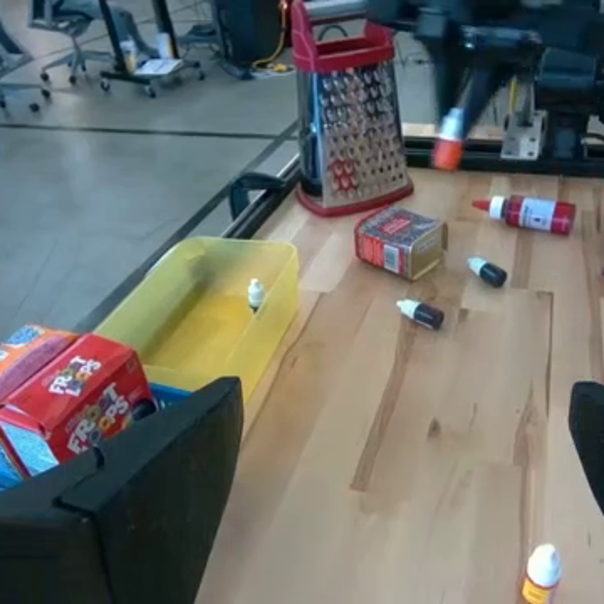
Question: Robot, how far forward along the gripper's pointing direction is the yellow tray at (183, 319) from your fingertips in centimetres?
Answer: Looks like 36.0 cm.

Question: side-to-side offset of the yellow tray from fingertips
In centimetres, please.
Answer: Just about 16.9 cm left.

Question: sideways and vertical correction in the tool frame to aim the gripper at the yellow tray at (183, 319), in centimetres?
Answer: Move 16.9 cm left and 12.1 cm down.

